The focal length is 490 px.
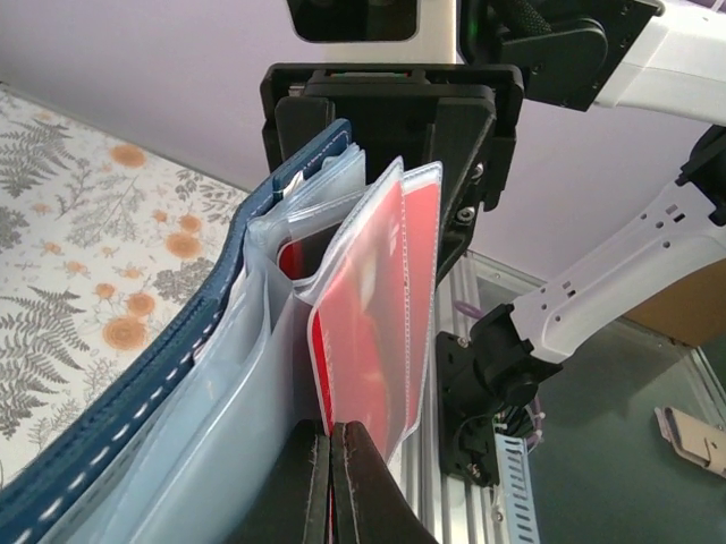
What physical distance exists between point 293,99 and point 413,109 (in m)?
0.04

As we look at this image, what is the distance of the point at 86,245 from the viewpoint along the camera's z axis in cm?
52.5

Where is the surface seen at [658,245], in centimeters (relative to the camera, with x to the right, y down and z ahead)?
(24.0, -2.2, 42.0)

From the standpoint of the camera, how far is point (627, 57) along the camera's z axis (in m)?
0.26

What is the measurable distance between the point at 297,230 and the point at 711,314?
1016mm

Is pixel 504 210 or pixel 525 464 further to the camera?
pixel 504 210

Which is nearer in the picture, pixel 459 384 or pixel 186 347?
pixel 186 347

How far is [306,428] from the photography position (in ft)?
0.28

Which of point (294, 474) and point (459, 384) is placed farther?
point (459, 384)

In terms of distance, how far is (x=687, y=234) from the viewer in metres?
0.40

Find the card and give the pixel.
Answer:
[372, 319]

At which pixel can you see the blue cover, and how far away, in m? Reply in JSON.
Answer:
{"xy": [169, 375], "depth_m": 0.065}

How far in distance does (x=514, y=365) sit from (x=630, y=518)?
0.928ft

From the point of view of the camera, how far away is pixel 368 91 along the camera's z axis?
0.18 m

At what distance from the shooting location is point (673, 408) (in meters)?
0.77

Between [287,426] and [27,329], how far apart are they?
46.3 cm

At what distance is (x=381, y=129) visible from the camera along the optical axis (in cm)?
18.5

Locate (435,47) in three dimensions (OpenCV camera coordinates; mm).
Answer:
(27, -85, 187)

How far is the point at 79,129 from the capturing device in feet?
2.10
